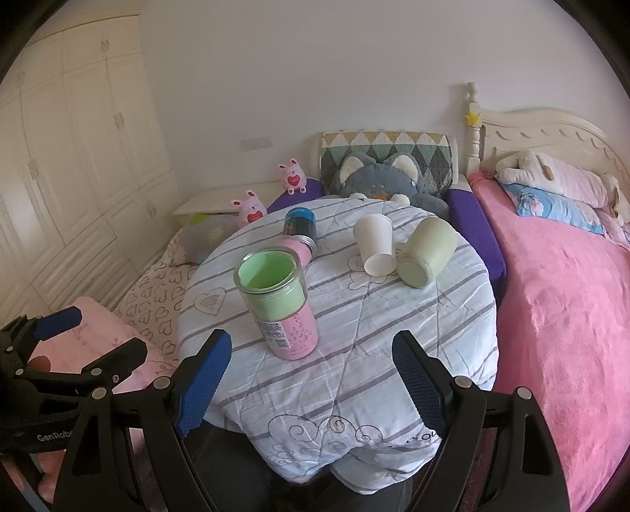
[request] A robot ignoring depth compares the image sizes of the grey cat plush and the white paper cup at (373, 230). Would it underestimate or overestimate the true size of the white paper cup relative to the grey cat plush?
[A] underestimate [B] overestimate
[reply] B
[request] If a radar at the camera scanned the scene, which of the white paper cup or the grey cat plush would give the shorter echo delay?
[A] the grey cat plush [B] the white paper cup
[reply] B
